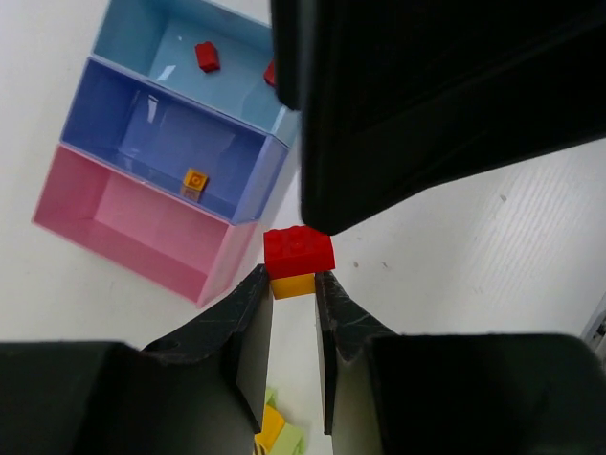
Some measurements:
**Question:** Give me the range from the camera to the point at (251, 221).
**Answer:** ~0.332 metres

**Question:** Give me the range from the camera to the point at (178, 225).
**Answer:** ~0.372 metres

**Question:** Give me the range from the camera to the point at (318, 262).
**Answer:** ~0.130 metres

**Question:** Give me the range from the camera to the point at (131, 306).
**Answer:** ~0.388 metres

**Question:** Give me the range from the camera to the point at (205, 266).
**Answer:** ~0.371 metres

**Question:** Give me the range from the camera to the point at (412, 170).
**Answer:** ~0.079 metres

